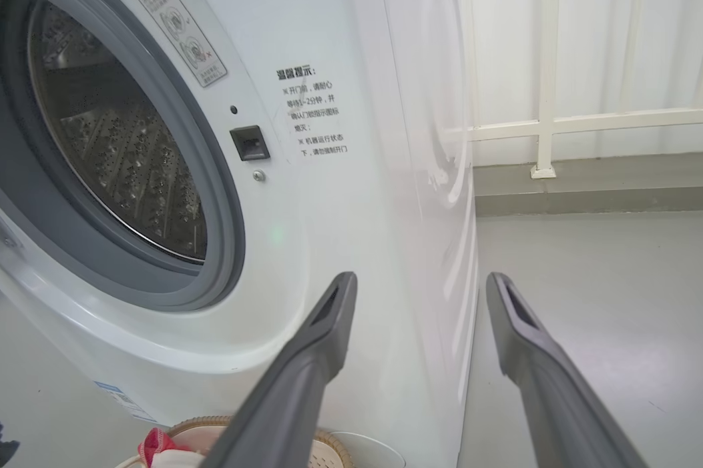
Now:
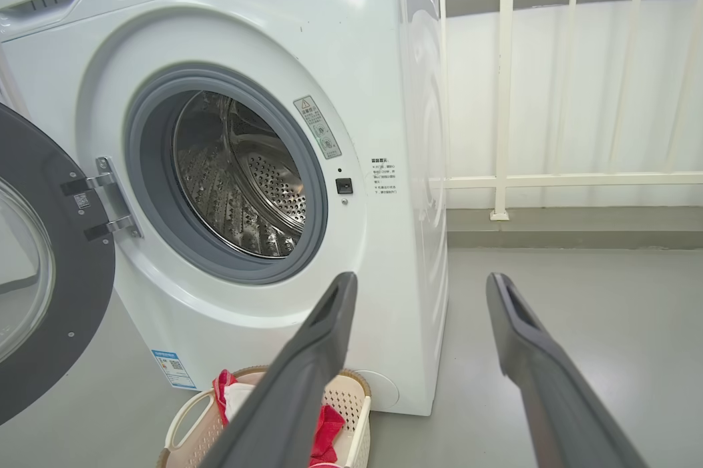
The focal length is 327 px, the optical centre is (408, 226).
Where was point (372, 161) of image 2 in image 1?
[281, 77]
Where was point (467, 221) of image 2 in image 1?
[501, 181]
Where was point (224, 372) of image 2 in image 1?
[154, 431]
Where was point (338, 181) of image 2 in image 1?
[236, 135]
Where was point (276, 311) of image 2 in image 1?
[214, 347]
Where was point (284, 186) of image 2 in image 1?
hidden
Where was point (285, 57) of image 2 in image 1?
out of view
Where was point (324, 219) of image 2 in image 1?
[235, 211]
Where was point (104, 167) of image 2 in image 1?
out of view
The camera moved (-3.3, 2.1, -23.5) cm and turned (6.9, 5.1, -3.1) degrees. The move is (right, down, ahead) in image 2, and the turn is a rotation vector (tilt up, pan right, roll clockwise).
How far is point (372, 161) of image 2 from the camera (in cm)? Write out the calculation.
Same point in image 1: (281, 77)
Lens distortion: small
Corrected for the turn = (281, 77) rotated by (-6.9, -5.1, 3.1) degrees = (261, 111)
Disparity in x = 261 - 372 = -111 px
Pixels from centre = 261 - 408 = -147 px
Depth = (focal length × move right - pixels from centre × move ahead) / disparity = (327 × (-3.3) - (-147) × (-23.5)) / (-111) = (-1079.1 - 3454.5) / (-111) = -4533.6 / (-111) = 40.8 cm
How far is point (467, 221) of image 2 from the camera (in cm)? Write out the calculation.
Same point in image 1: (501, 181)
Lens distortion: small
Corrected for the turn = (501, 181) rotated by (-6.9, -5.1, 3.1) degrees = (471, 225)
Disparity in x = 471 - 467 = 4 px, too small to triangulate
Depth ≈ 128.2 cm
